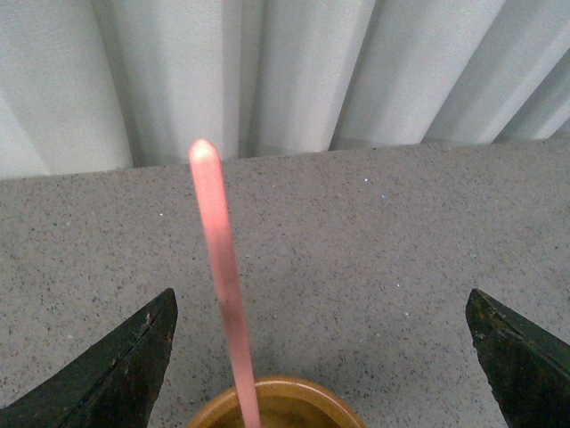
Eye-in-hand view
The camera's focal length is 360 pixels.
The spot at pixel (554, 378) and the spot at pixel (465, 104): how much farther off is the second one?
39.3 cm
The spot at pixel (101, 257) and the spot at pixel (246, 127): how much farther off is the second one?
9.1 cm
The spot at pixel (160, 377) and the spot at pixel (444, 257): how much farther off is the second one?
26.2 cm
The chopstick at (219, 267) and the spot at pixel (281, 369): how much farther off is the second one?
16.8 cm
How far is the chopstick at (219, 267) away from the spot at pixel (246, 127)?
31.4 cm
